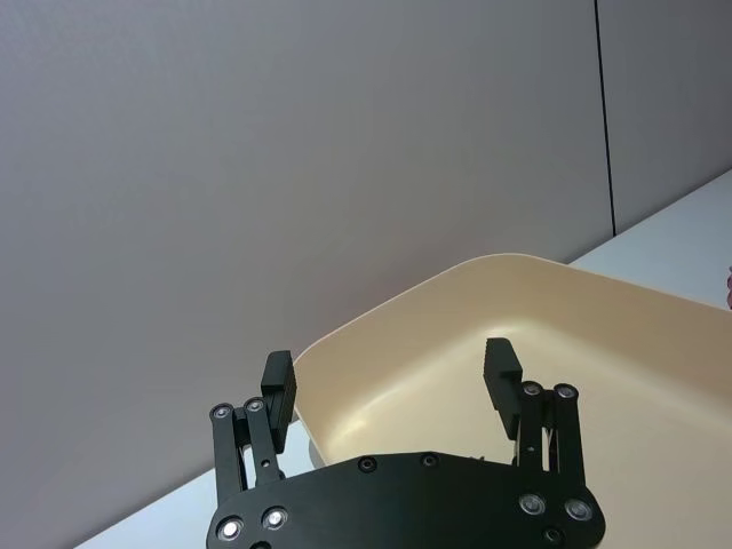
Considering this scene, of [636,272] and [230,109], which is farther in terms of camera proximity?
[636,272]

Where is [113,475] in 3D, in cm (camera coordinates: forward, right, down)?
(35.6, -20.1, 15.9)

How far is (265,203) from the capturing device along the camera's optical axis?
355 mm

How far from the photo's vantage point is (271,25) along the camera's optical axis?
1.059ft

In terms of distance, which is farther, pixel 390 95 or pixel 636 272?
pixel 636 272

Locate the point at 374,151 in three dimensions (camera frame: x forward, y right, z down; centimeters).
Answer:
(38.8, 0.8, -10.8)

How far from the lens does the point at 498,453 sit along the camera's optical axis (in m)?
0.310

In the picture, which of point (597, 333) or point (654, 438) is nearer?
point (654, 438)

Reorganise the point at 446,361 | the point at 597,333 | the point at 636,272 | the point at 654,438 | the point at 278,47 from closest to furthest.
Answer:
the point at 654,438 → the point at 278,47 → the point at 597,333 → the point at 446,361 → the point at 636,272

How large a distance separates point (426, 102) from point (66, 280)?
317 mm

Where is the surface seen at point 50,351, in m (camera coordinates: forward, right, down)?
(0.312, -0.220, 0.053)

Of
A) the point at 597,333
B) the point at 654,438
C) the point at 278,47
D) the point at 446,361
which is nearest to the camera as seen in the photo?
the point at 654,438

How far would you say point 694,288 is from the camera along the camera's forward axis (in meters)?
0.440

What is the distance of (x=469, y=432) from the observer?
33.2 centimetres

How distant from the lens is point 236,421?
156mm

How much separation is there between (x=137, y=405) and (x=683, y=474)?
1.250ft

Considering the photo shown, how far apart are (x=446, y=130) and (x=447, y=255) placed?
4.76 inches

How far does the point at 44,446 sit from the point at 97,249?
15.3cm

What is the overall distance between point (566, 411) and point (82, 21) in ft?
1.103

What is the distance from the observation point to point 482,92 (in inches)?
16.70

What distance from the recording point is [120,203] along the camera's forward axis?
30.8 centimetres

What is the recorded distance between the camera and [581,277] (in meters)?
0.360

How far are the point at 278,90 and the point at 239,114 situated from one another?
3.5 cm
